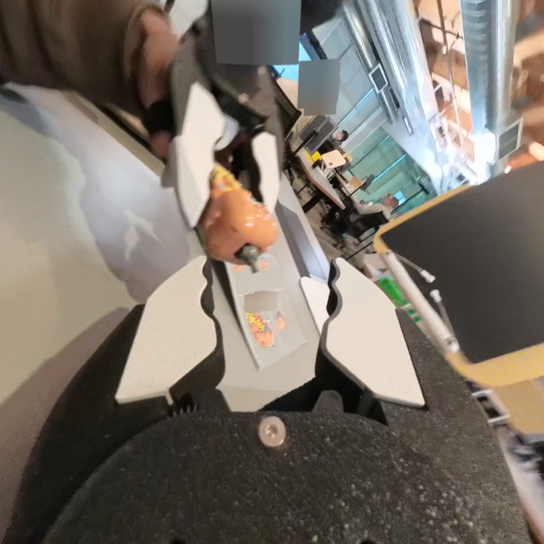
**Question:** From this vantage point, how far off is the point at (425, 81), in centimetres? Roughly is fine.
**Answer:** The point at (425, 81) sits about 460 centimetres away.

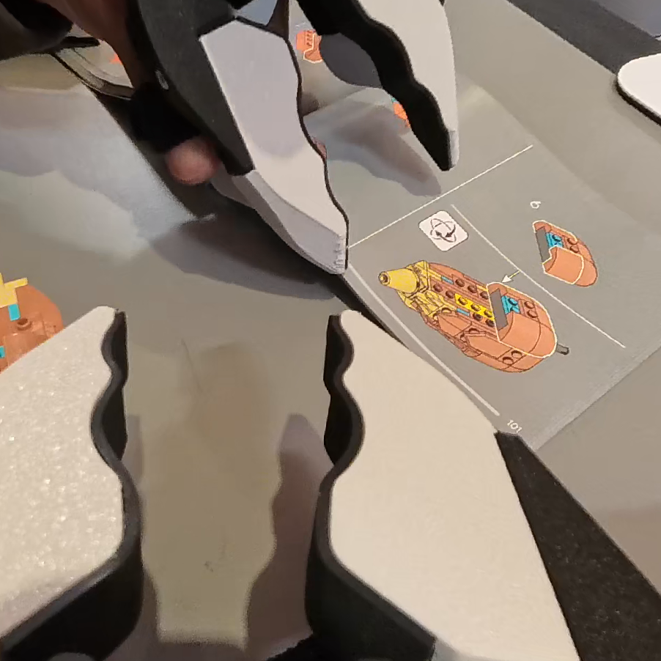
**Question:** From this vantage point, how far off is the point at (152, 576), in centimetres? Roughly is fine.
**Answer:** The point at (152, 576) sits about 16 centimetres away.

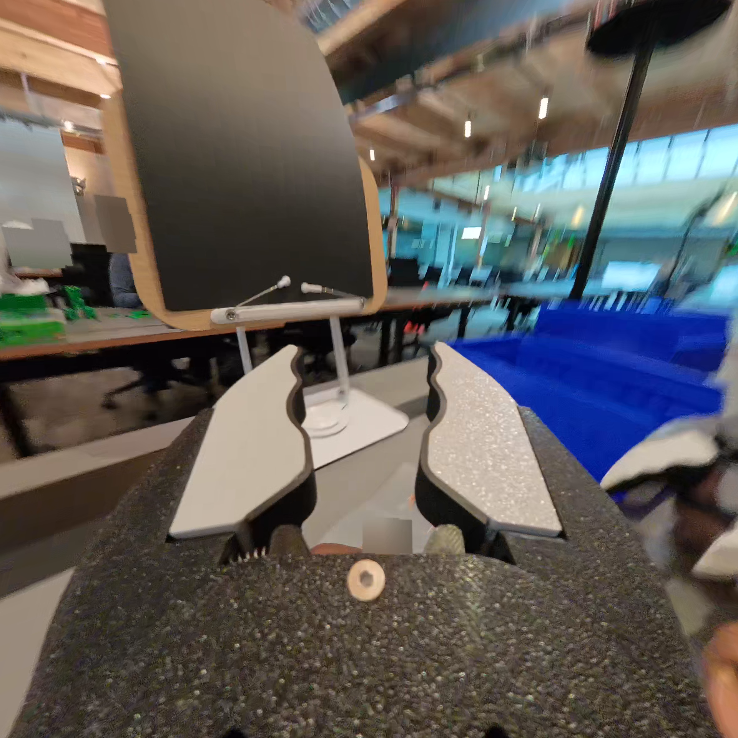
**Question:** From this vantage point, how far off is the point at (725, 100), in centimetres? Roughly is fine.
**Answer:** The point at (725, 100) sits about 370 centimetres away.

